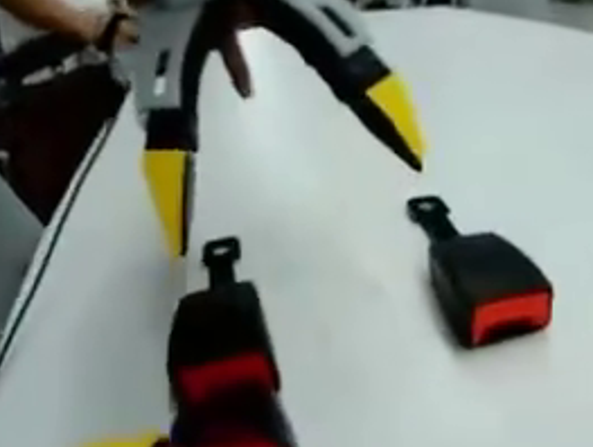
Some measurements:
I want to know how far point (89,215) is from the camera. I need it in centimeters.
43.3 centimeters

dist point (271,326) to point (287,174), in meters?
0.202 meters

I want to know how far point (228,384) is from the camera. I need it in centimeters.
20.1 centimeters

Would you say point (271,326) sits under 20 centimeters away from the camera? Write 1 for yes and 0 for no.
0

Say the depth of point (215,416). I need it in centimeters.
17.7 centimeters

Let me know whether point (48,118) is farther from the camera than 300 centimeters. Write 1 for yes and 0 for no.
0

